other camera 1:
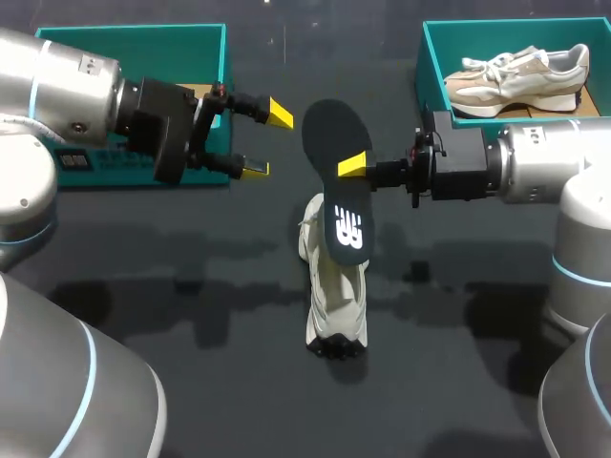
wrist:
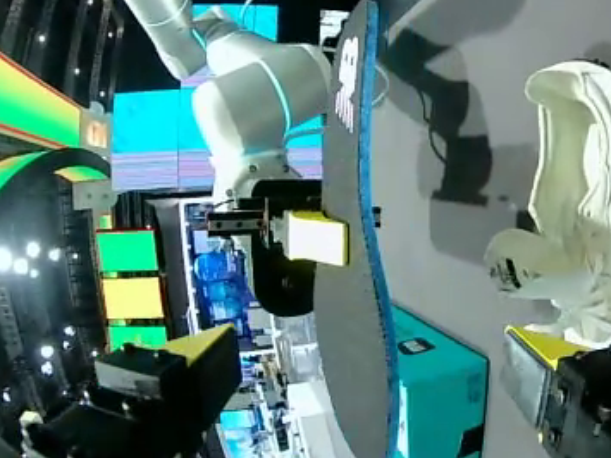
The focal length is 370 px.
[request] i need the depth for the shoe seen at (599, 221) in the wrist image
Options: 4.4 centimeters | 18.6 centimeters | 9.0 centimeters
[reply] 18.6 centimeters
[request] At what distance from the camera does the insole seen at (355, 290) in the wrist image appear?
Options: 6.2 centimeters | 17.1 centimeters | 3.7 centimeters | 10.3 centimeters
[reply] 17.1 centimeters
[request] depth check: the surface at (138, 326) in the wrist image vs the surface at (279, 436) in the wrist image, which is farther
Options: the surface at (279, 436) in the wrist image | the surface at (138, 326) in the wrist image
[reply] the surface at (138, 326) in the wrist image
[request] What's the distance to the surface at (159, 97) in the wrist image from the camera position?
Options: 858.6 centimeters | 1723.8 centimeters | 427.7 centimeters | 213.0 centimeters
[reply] 213.0 centimeters
